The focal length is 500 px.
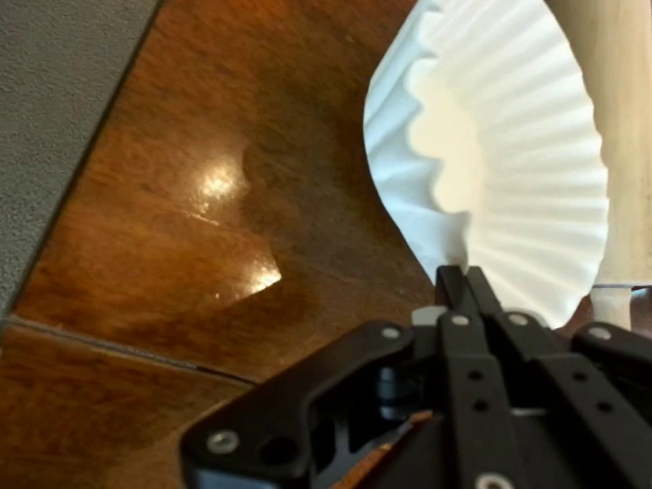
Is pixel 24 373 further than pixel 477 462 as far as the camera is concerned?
Yes

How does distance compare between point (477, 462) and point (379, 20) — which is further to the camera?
point (379, 20)

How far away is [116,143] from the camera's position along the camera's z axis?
0.532ft

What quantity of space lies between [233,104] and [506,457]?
0.153 m

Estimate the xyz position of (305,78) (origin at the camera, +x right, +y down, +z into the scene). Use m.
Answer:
(-0.008, -0.067, 0.204)

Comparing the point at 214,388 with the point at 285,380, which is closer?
the point at 285,380

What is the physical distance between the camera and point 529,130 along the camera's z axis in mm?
185

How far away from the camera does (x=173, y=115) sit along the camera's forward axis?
17.3cm

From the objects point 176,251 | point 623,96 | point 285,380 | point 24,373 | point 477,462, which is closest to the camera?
point 477,462

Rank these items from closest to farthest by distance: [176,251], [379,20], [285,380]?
1. [285,380]
2. [176,251]
3. [379,20]

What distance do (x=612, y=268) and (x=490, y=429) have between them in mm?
209

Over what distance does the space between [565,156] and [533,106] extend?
0.082 ft

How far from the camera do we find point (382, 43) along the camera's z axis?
229 mm

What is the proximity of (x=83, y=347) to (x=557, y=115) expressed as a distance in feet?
0.592

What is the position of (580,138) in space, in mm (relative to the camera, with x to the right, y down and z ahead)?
(99, -41, 187)

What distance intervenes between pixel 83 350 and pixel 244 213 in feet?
0.221

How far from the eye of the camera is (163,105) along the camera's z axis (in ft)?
0.561

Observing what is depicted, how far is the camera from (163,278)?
0.167m

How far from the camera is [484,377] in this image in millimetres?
94

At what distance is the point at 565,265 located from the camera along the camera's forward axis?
0.637 feet

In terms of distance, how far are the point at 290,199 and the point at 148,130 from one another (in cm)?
5.6

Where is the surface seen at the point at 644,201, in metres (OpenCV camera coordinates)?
(0.168, -0.023, 0.250)

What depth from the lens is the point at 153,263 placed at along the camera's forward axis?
166 mm
